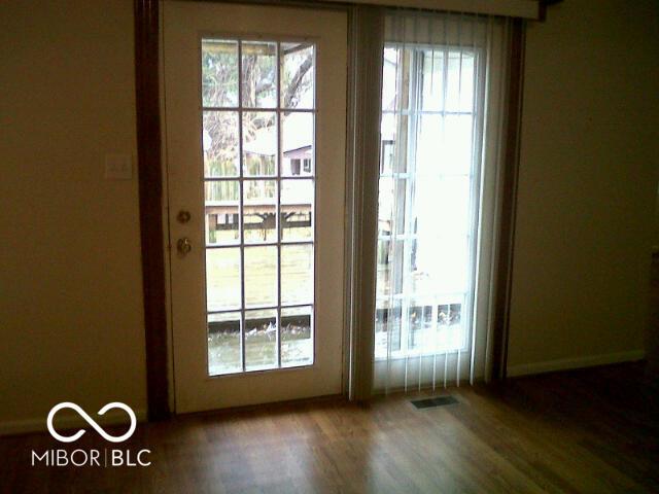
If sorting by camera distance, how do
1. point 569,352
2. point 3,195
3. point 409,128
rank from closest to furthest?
point 3,195 < point 409,128 < point 569,352

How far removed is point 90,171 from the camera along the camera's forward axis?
9.04 ft

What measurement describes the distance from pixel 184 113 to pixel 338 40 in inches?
32.6

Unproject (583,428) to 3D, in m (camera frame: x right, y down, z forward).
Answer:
(1.24, 0.88, 3.00)

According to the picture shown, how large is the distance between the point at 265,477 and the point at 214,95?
5.62ft

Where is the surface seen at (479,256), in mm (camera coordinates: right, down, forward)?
(835, 54, 3434)

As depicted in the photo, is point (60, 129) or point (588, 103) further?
point (588, 103)

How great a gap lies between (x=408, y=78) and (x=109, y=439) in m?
2.25

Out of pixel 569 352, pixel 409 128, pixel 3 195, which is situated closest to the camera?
pixel 3 195

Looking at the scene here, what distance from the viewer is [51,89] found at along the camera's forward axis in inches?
105

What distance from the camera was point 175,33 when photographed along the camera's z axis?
2.79 meters

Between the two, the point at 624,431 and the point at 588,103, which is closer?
the point at 624,431

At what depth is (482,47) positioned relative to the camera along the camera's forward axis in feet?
10.6

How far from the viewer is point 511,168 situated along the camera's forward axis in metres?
3.41

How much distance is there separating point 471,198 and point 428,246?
0.36m

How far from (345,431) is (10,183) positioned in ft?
6.17

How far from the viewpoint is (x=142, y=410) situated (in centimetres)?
300

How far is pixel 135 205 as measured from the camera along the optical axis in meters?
2.84

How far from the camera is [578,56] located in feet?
11.5

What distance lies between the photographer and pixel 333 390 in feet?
10.9

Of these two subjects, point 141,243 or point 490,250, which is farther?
point 490,250

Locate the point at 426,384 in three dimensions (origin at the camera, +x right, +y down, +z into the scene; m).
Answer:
(0.55, 0.77, 3.46)

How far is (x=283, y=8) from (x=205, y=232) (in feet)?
3.68
